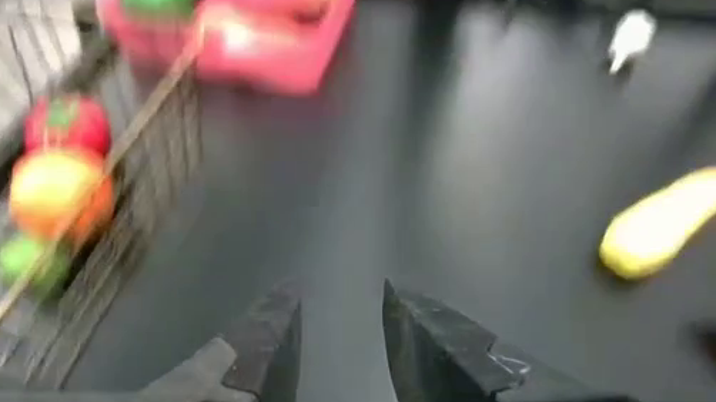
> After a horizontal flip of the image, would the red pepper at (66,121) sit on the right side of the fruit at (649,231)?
yes
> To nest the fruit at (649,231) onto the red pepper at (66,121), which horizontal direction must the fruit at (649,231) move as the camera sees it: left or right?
left
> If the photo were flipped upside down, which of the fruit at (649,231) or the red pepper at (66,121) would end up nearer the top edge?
the fruit
